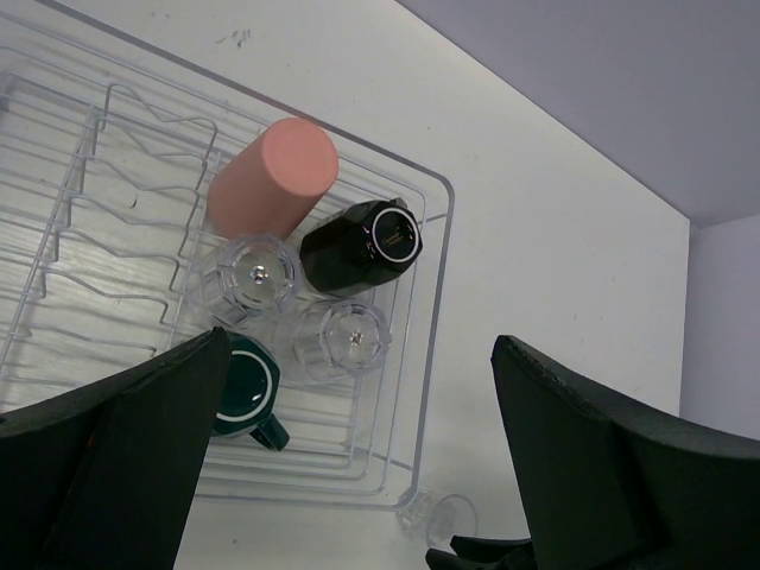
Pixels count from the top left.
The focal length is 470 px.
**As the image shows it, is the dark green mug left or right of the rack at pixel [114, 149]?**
right

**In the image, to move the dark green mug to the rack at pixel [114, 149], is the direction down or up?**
up

